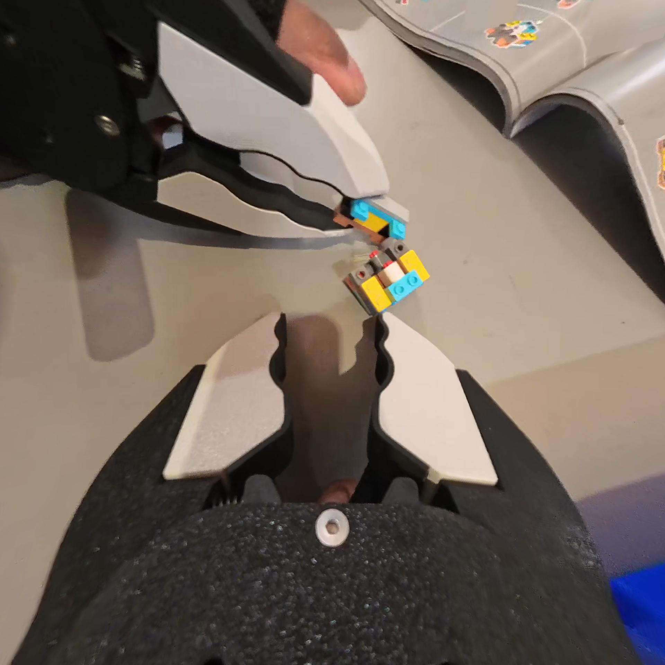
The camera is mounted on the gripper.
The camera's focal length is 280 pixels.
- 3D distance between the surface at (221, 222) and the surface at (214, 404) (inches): 3.8
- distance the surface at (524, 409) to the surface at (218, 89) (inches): 7.2
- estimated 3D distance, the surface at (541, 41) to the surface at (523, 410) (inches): 8.4
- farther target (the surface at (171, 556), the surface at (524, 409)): surface at (524, 409)
